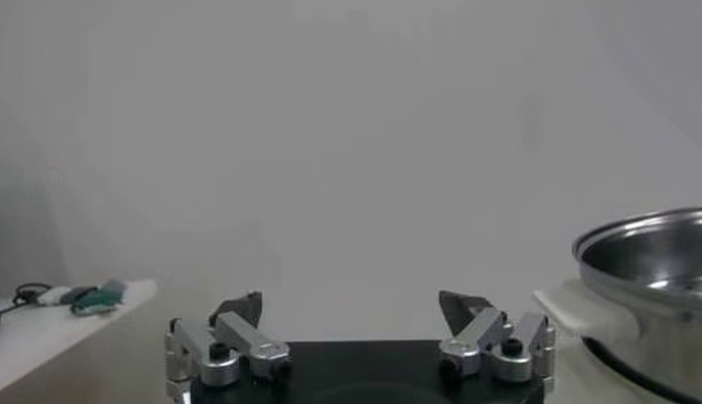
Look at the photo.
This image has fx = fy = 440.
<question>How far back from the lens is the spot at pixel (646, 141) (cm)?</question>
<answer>About 62.9 centimeters.</answer>
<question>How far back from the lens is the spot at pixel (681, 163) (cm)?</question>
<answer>About 62.7 centimeters.</answer>
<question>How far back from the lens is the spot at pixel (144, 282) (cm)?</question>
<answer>About 60.4 centimeters.</answer>
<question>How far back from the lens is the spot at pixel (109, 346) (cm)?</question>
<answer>About 74.5 centimeters.</answer>
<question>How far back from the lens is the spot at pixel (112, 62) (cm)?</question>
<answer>About 69.2 centimeters.</answer>
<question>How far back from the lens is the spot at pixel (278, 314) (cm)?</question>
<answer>About 71.3 centimeters.</answer>
